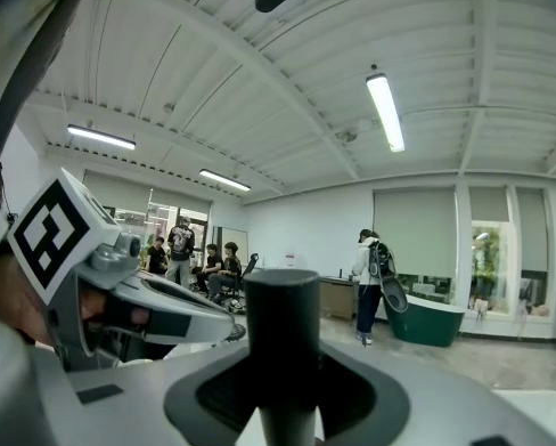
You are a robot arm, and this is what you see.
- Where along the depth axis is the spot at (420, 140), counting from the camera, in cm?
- around 199.1cm
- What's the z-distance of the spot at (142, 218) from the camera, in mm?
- around 3821mm
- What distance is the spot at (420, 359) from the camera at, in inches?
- around 46.0in
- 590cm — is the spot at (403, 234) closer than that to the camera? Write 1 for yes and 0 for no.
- 1
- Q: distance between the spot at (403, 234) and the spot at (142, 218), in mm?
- around 5790mm
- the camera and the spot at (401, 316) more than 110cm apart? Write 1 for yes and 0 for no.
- 1
